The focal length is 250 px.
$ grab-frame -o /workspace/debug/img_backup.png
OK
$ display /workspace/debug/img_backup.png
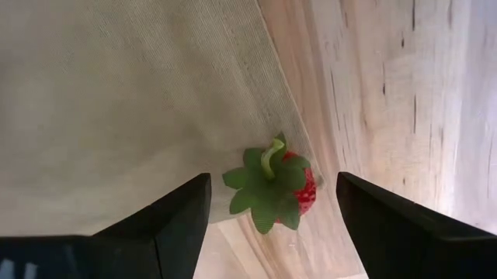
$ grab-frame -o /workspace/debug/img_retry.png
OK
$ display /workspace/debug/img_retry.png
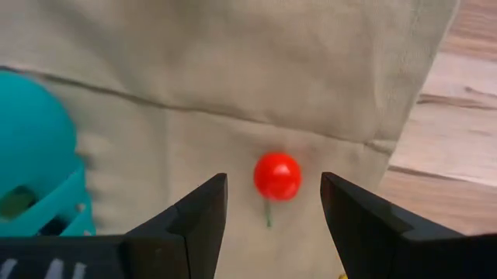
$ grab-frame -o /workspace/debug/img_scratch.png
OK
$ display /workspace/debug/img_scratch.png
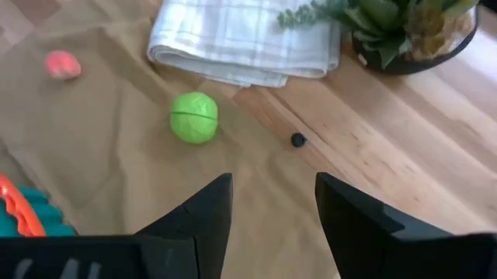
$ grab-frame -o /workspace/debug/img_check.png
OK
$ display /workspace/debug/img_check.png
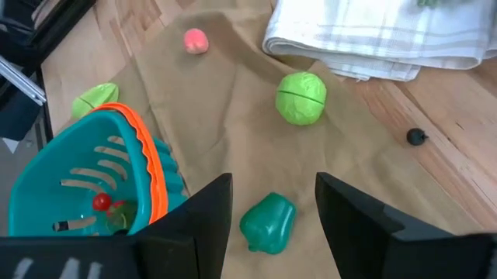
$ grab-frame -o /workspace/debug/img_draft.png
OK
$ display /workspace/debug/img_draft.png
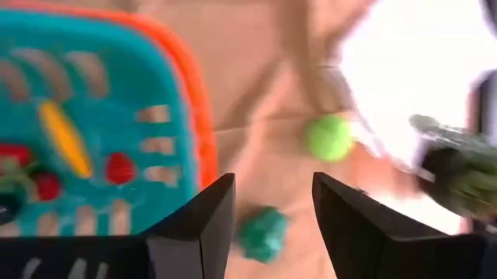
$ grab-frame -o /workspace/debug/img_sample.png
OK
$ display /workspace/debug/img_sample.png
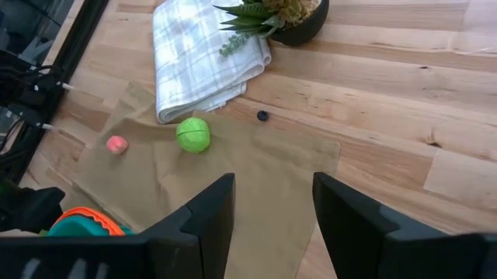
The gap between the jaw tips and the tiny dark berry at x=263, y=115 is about ten inches.
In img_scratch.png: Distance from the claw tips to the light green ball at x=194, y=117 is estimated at six inches.
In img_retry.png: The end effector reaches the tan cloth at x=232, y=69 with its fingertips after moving one inch to the left, two inches up and one inch forward.
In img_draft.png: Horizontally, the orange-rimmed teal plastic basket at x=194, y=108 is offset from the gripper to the left.
